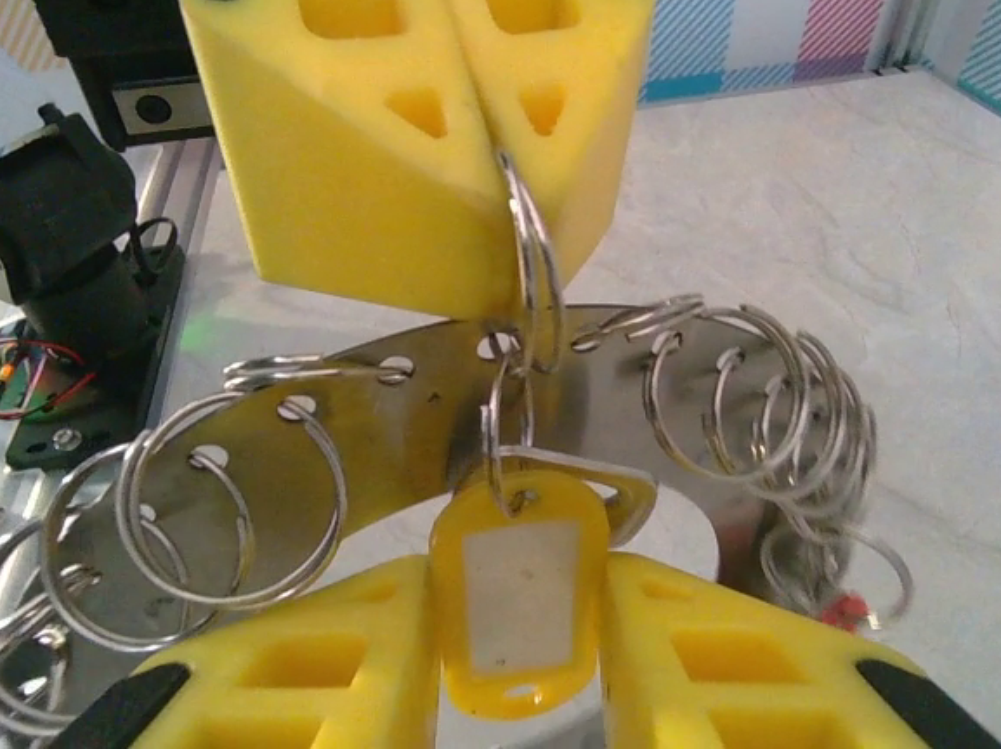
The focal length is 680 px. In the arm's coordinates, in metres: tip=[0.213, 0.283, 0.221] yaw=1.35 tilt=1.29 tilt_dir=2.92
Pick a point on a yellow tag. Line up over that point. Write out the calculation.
Yellow tag: pixel (514, 609)
Going straight down, the gripper lands at: (519, 592)
Offset right in the image: about 0.000 m
Offset up in the image: about -0.004 m
Image right, in the arm's axes = (cos(yaw), sin(yaw)) = (cos(1.35), sin(1.35)) = (0.219, 0.976)
Image up, in the arm's axes = (-sin(yaw), cos(yaw)) = (-0.976, 0.219)
Move = offset right * image right + offset up * image up = 0.000 * (0.219, 0.976) + (-0.004) * (-0.976, 0.219) = (0.004, -0.001) m
Target = tip + move = (0.213, 0.283) + (0.004, -0.001) = (0.217, 0.282) m
Distance to move = sqrt(0.004^2 + (-0.001)^2) = 0.004 m
Lined up to begin with (within 0.02 m)? 0.004 < 0.02, so yes
